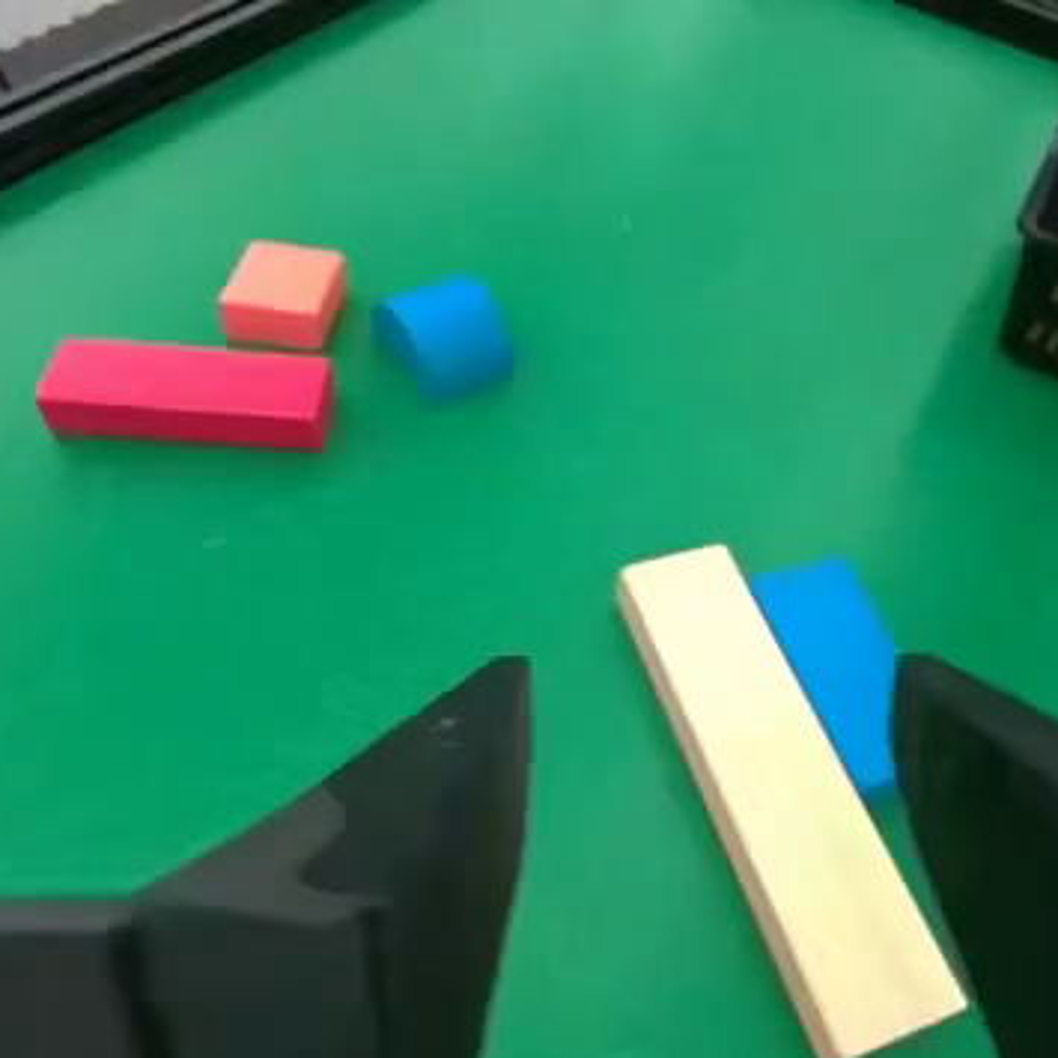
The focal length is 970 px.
Side to side, the width of the red block near (120, 388) is about 2.7 centimeters.
The vector from the red block near (120, 388) to the blue block near (818, 606) has a length of 19.6 centimeters.
The estimated length of the red block near (120, 388) is 7.8 centimeters.
